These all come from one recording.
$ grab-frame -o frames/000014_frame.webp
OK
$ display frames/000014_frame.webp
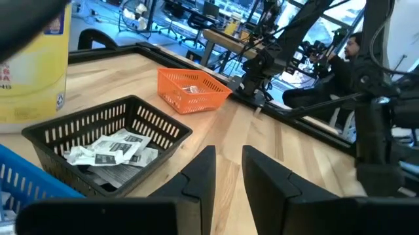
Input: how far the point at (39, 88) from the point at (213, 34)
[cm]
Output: Approx. 179.4 cm.
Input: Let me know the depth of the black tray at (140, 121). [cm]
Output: Approx. 33.2 cm.
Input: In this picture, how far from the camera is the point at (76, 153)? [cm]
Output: Approx. 22.5 cm.
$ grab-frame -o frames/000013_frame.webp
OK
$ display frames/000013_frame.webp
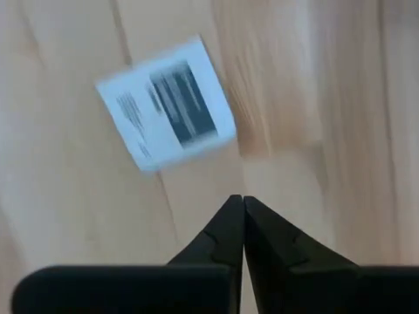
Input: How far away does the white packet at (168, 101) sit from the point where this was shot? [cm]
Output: Approx. 14.1 cm.
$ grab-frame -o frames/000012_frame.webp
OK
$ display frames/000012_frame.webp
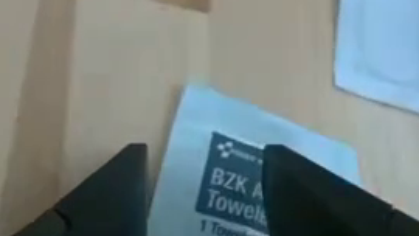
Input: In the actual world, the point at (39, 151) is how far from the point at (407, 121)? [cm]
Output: Approx. 9.2 cm.
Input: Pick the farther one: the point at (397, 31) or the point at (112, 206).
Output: The point at (397, 31).
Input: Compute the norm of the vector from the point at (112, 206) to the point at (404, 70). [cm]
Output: Approx. 9.4 cm.
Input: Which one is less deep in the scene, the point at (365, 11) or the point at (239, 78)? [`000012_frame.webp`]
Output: The point at (239, 78).
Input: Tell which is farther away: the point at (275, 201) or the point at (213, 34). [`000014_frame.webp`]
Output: The point at (213, 34).
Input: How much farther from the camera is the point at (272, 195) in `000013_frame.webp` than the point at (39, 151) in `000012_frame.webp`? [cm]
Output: 5.3 cm.
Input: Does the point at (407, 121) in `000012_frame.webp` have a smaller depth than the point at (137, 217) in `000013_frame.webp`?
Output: Yes.
